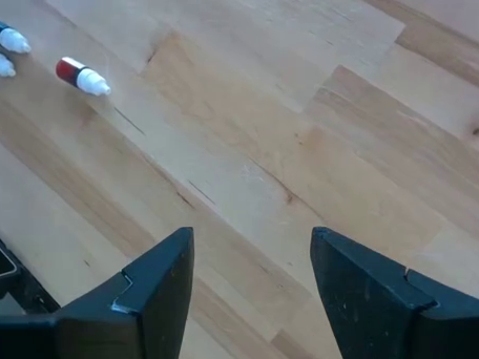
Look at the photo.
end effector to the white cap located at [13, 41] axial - 22.2 cm
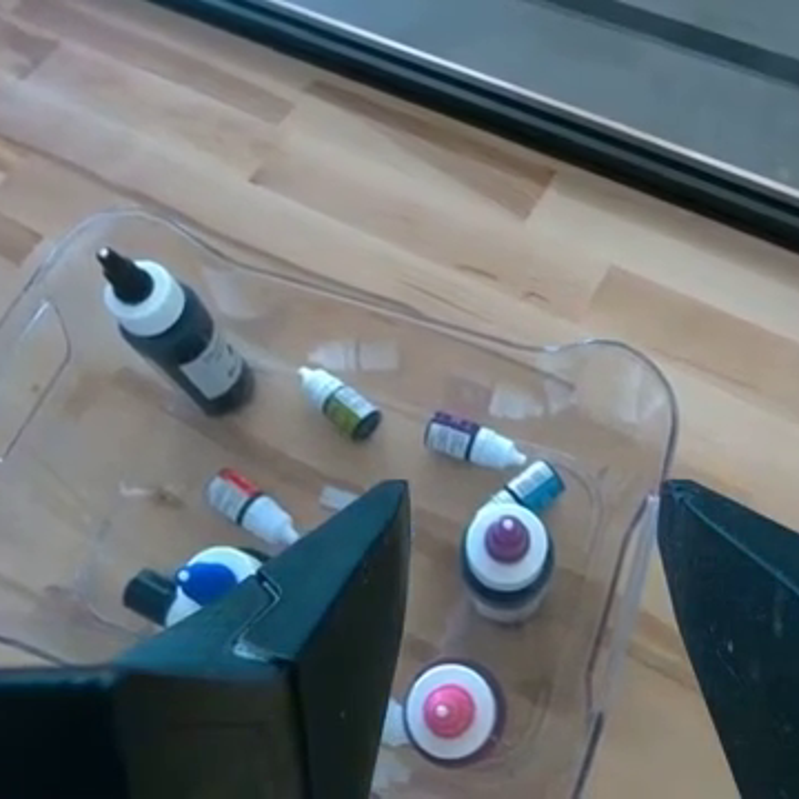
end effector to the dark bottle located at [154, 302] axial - 18.8 cm
